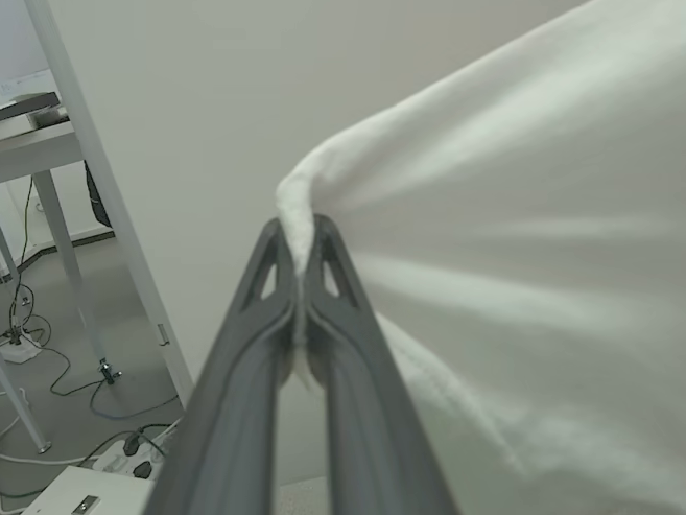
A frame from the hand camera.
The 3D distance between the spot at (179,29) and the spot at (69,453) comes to 40.8 inches.
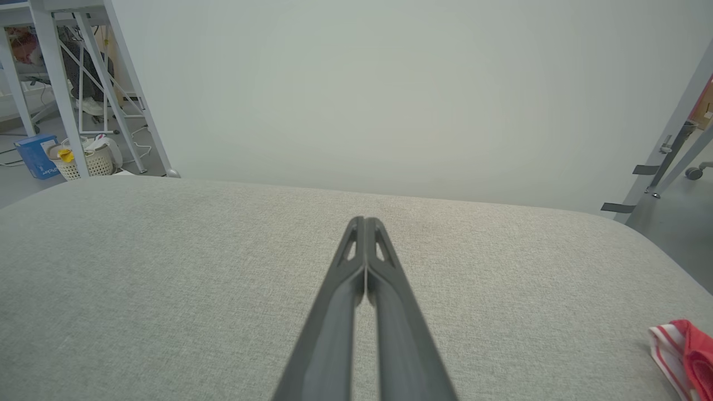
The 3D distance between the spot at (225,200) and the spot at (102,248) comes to 6.0 inches.
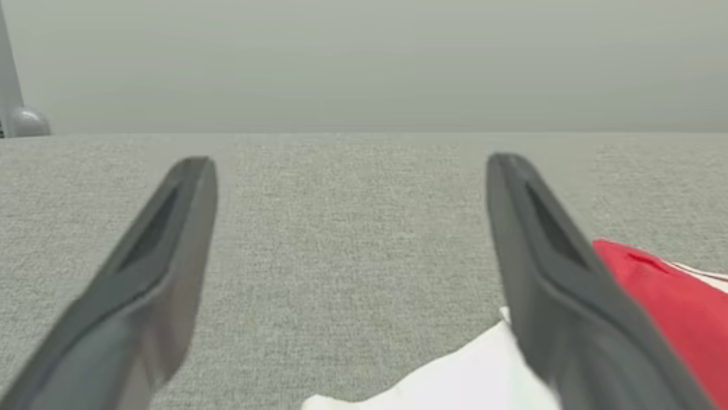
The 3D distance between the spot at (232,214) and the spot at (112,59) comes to 13.9 inches.
